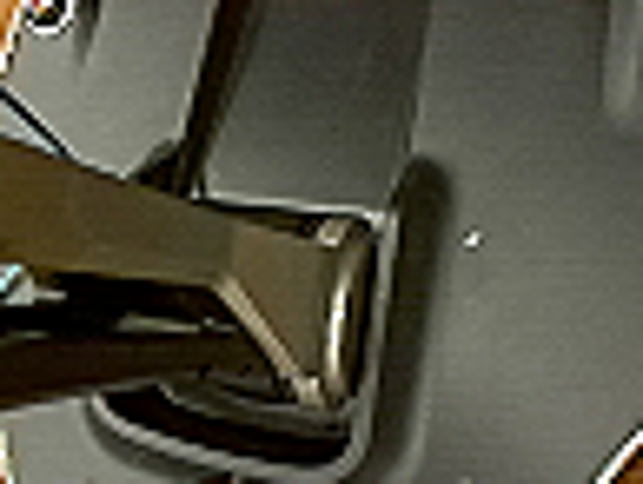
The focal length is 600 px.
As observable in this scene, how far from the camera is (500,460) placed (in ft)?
1.173

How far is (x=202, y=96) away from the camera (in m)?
0.497

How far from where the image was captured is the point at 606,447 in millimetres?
344

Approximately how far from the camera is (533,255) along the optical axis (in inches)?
14.86

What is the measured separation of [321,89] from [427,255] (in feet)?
0.562

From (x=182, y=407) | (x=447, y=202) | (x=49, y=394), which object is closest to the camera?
(x=49, y=394)

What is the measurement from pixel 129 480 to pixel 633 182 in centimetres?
41.9

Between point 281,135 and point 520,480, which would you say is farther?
point 281,135

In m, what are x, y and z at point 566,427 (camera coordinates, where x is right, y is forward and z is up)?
(0.146, 0.352, -0.111)

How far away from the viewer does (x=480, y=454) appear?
1.183 ft

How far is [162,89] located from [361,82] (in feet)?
0.550

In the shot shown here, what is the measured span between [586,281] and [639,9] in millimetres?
183

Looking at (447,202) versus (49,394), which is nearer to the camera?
(49,394)

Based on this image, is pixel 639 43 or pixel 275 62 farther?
pixel 275 62

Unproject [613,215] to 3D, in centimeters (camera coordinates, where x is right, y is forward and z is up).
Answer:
(18.3, 37.1, 1.7)

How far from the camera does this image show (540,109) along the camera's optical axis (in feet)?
1.296

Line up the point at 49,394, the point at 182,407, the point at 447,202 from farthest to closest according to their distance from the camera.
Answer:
1. the point at 182,407
2. the point at 447,202
3. the point at 49,394

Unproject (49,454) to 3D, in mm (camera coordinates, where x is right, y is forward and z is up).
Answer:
(-225, 501, -177)

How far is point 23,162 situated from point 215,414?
307 millimetres

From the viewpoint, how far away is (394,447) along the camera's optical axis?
0.372 metres

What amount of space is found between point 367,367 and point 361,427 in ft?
0.125

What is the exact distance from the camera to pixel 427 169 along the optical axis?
40.4cm

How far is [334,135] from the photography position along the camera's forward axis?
0.459 metres
